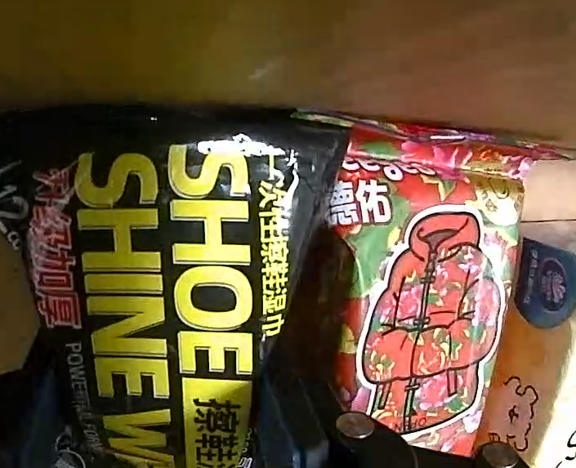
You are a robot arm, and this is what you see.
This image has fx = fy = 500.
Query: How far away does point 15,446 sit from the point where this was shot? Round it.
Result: It's roughly 0.06 m from the lens.
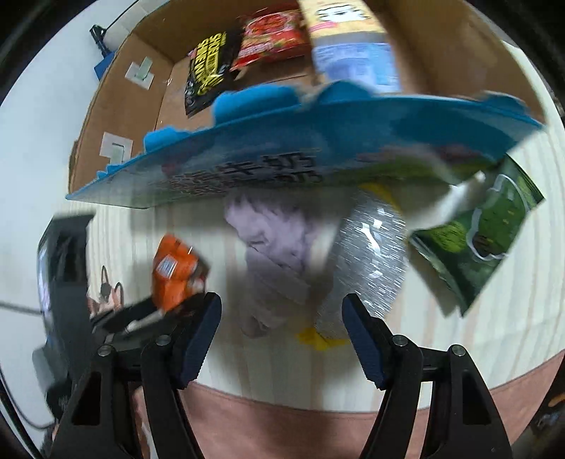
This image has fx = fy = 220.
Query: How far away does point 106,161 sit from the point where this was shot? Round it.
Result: It's roughly 0.17 m from the lens.
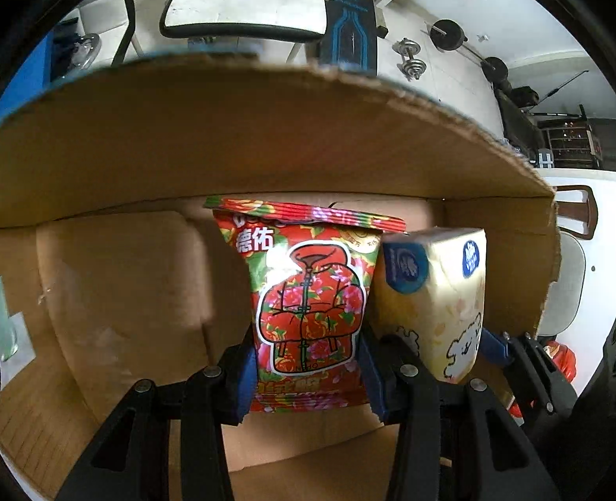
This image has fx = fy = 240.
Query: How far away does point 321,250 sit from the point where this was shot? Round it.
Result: It's roughly 0.10 m from the lens.
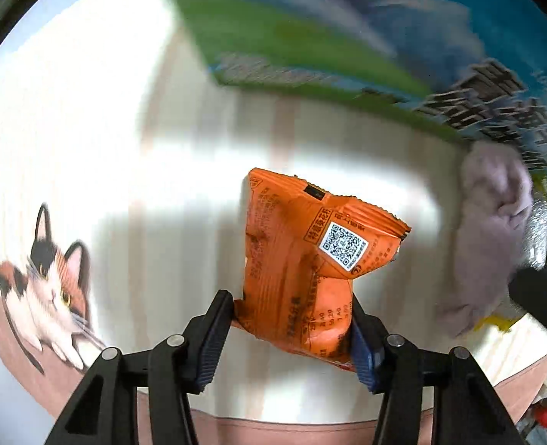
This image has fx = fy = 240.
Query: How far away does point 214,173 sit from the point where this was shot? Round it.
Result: It's roughly 0.15 m from the lens.
